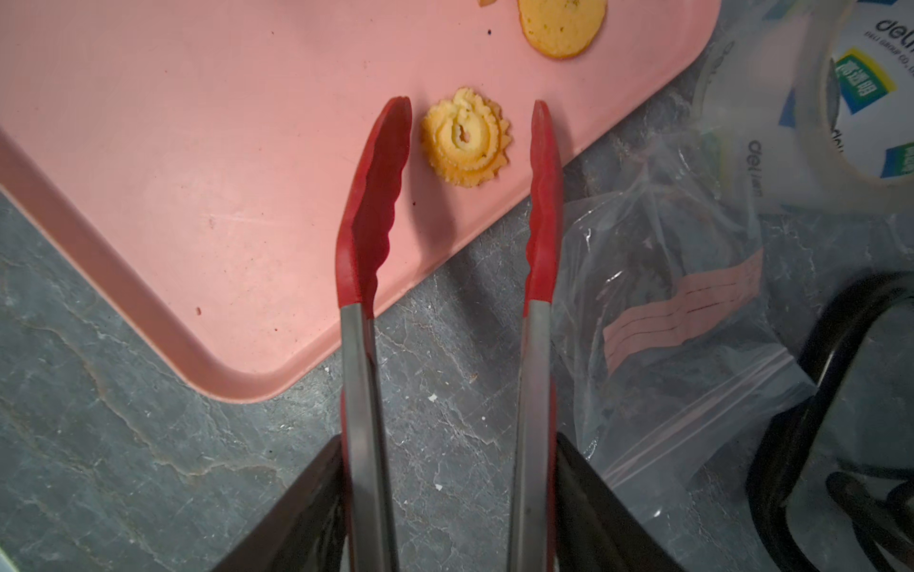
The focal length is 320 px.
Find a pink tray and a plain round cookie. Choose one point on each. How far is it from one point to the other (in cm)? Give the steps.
Pink tray: pixel (188, 117), depth ≈ 14.2 cm
Plain round cookie: pixel (560, 25), depth ≈ 14.7 cm
Offset in the image plane ≈ 17.2 cm
Depth offset = 14.7 - 14.2 = 0.5 cm
Total distance = √(offset in the image plane² + depth offset²) = √(17.2² + 0.5²) = 17.2 cm
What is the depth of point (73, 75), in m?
0.136
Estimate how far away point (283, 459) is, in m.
0.175
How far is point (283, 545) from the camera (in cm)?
6.4
